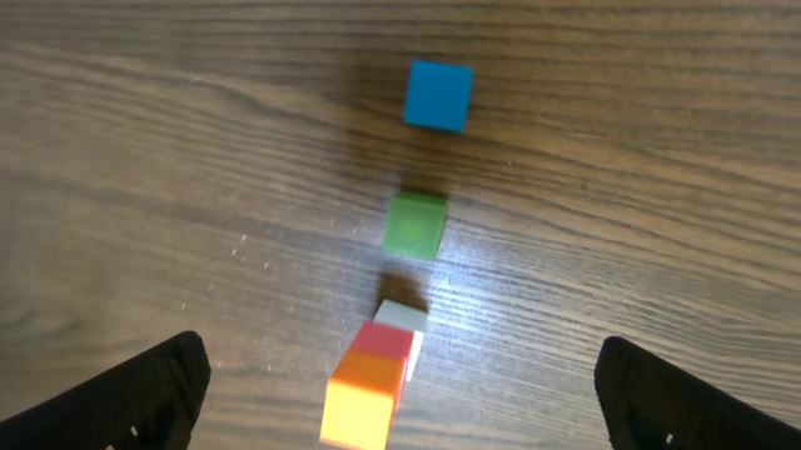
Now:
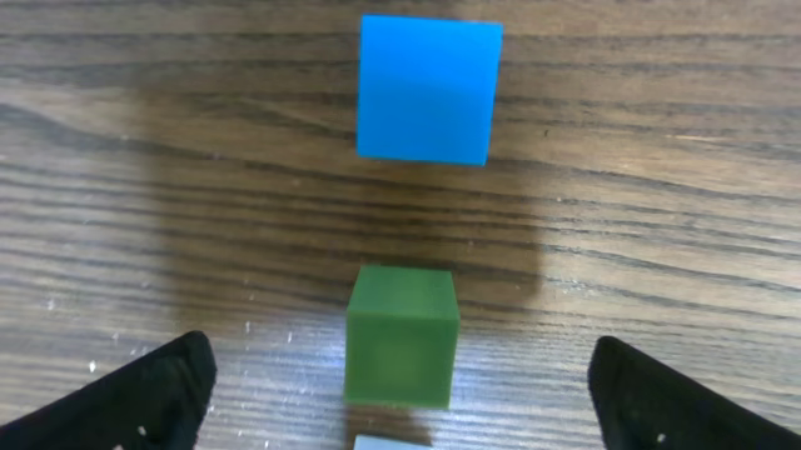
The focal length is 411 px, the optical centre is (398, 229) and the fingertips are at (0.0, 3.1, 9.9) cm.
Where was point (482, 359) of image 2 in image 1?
[462, 256]
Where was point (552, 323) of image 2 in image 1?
[504, 238]
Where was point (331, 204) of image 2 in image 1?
[388, 155]
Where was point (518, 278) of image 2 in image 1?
[486, 207]
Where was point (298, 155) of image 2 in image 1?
[375, 127]
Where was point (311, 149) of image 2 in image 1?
[382, 124]
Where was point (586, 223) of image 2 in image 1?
[526, 178]
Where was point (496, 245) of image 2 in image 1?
[474, 186]
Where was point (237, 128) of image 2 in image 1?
[345, 110]
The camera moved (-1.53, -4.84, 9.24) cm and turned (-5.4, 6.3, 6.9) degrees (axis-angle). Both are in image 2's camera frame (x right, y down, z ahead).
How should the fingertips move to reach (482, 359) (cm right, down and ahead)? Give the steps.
Match in image 1: (462, 256)
Lens distortion: small
With the camera's turn undone = (462, 256) rotated by (5.4, -6.3, -6.9) degrees = (417, 212)
Parallax in y = 212 - 359 = -147 px
Pixels from centre = 212 - 229 = -17 px
Depth = (focal length × move down - pixels from centre × move ahead) / parallax = (411 × (-4.84) - (-17) × 9.24) / (-147) = (-1989.24 - (-157.08)) / (-147) = -1832.16 / (-147) = 12.5 cm
Right of the camera = (x - centre x) × depth / focal length = (482 - 398) × 12.5 / 411 = 2.6 cm
Down from the camera = (y - centre y) × depth / focal length = (359 - 229) × 12.5 / 411 = 4.0 cm
Offset = (right, down, depth) - fingertips = (2.6, 4.0, 12.5) - (0.0, 3.1, 9.9) = (2.6, 0.9, 2.6) cm
Between the fingers? no
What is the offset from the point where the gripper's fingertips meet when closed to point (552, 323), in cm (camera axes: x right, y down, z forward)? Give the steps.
Match in image 1: (504, 238)
Lens distortion: small
With the camera's turn undone = (504, 238) rotated by (5.4, -6.3, -6.9) degrees = (455, 190)
Parallax in y = 190 - 323 = -133 px
Pixels from centre = 190 - 229 = -39 px
Depth = (focal length × move down - pixels from centre × move ahead) / parallax = (411 × (-4.84) - (-39) × 9.24) / (-133) = (-1989.24 - (-360.36)) / (-133) = -1628.88 / (-133) = 12.2 cm
Right of the camera = (x - centre x) × depth / focal length = (552 - 398) × 12.2 / 411 = 4.6 cm
Down from the camera = (y - centre y) × depth / focal length = (323 - 229) × 12.2 / 411 = 2.8 cm
Offset = (right, down, depth) - fingertips = (4.6, 2.8, 12.2) - (0.0, 3.1, 9.9) = (4.6, -0.3, 2.3) cm
Between the fingers? no
